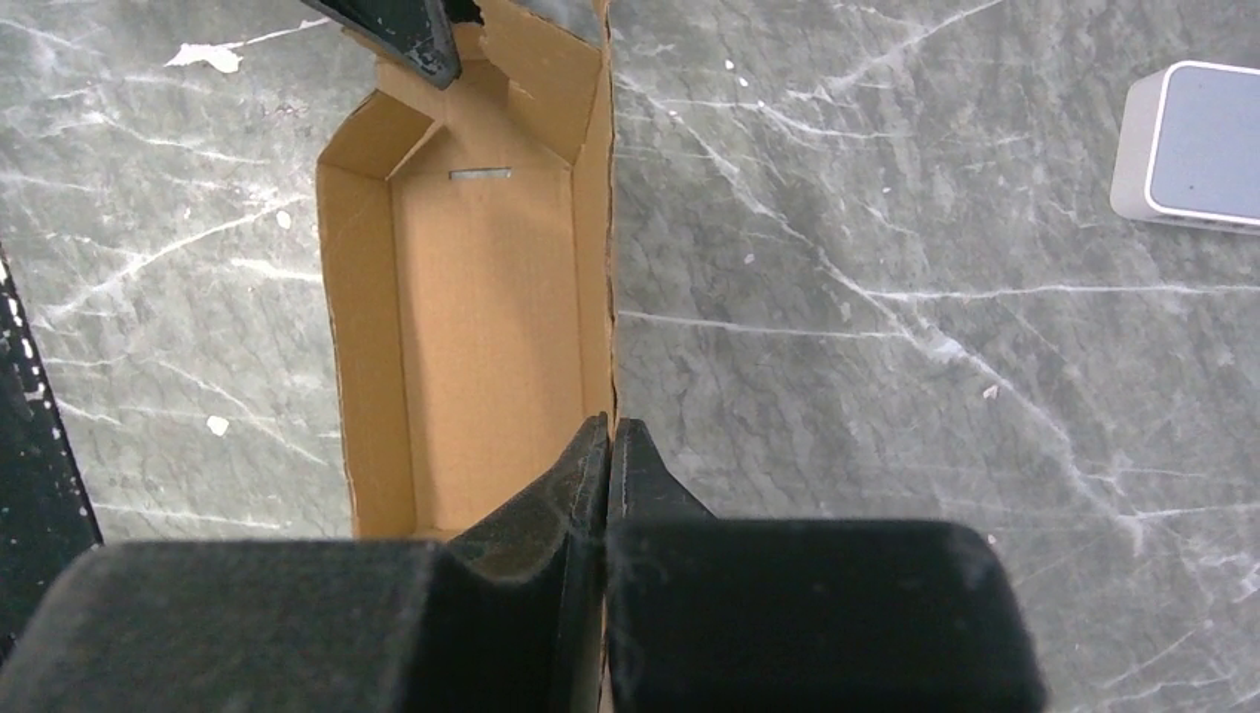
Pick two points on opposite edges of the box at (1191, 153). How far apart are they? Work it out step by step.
Actual size ≈ 7.3 cm
Endpoints: (1183, 223), (1203, 63)
Apparent size = √((1203 − 1183)² + (223 − 63)²) = 161 px
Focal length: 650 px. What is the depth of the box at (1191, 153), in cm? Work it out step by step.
Distance = focal length × actual size / apparent size = 650 × 7.3 / 161 = 29.5 cm
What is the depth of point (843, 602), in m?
0.031
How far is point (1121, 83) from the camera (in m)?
0.314
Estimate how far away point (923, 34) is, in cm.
31.0
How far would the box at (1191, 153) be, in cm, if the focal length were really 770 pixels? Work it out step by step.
Distance = focal length × actual size / apparent size = 770 × 7.3 / 161 = 34.9 cm
